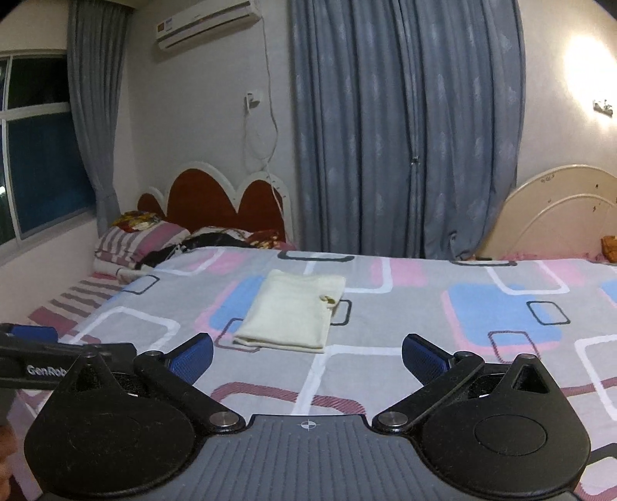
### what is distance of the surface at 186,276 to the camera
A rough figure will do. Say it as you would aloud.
seventy-eight centimetres

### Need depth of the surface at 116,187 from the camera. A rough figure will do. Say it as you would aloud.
one hundred eighty-eight centimetres

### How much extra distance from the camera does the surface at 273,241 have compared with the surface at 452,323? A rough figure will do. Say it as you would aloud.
one hundred twenty-three centimetres

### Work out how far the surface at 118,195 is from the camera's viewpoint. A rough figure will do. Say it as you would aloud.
one hundred ninety centimetres

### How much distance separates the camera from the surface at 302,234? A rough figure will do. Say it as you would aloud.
one hundred eighty-two centimetres

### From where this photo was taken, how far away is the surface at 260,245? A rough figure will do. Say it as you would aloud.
one hundred sixty-three centimetres

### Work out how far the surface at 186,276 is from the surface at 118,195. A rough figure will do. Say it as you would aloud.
one hundred seventy-two centimetres

